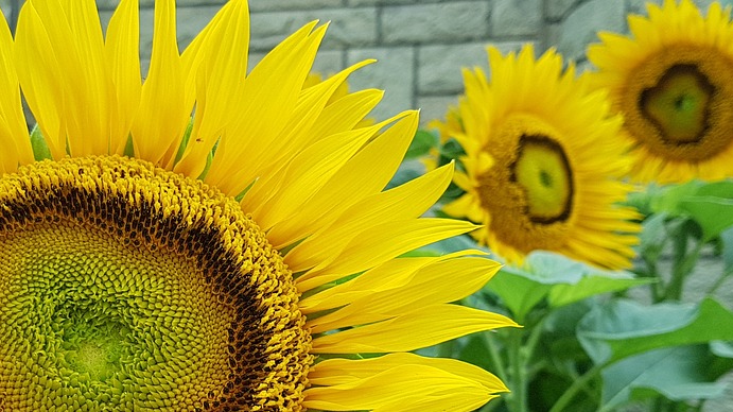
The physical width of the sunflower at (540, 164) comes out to 22 centimeters.
